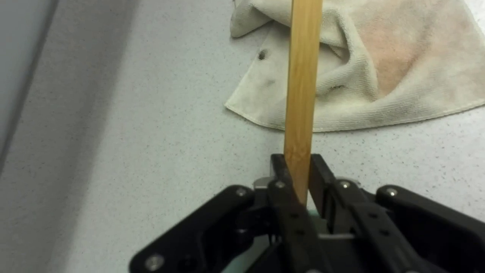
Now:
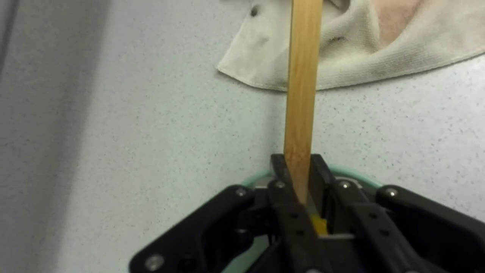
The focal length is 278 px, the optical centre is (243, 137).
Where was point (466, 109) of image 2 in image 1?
[458, 159]
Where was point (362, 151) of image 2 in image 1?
hidden
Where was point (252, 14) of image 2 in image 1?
[260, 57]
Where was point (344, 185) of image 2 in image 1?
on the gripper
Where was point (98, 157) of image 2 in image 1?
[108, 182]
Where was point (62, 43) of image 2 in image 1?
[82, 73]
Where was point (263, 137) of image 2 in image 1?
[267, 173]
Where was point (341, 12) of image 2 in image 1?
[342, 62]
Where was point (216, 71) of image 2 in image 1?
[224, 108]
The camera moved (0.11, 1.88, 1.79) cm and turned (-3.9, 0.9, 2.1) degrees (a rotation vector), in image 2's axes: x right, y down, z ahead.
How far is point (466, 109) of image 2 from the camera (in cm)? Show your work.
Same point in image 1: (458, 159)
Lens distortion: small
Corrected for the turn = (458, 159) rotated by (3.9, -0.9, -2.1) degrees = (451, 132)
Parallax in y = 132 - 109 = 23 px
Pixels from centre = 132 - 137 = -5 px
Depth = (focal length × move down - pixels from centre × move ahead) / parallax = (278 × 1.88 - (-5) × 1.79) / 23 = (522.64 - (-8.95)) / 23 = 531.59 / 23 = 23.1 cm
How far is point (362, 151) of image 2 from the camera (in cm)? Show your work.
Same point in image 1: hidden, so can't triangulate
Depth by eye ≈ 25.3 cm
